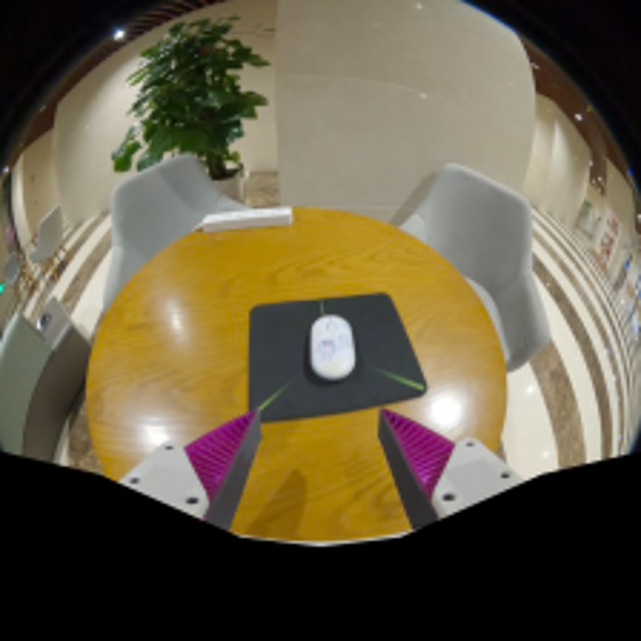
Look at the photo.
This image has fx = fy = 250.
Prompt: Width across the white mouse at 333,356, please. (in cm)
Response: Best guess: 5.8 cm.

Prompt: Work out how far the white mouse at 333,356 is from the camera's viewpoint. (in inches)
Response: It's 12.8 in away.

